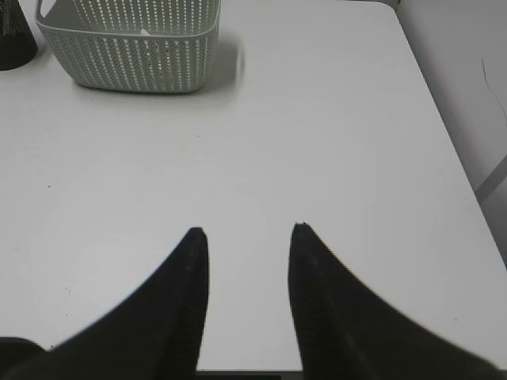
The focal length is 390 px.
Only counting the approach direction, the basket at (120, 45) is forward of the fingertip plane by 35.2 centimeters.
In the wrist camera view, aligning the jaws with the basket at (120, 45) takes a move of 13.6 centimeters to the left and 2.6 centimeters up.
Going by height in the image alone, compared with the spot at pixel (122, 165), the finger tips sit lower.
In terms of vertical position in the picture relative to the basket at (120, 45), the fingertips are further down.
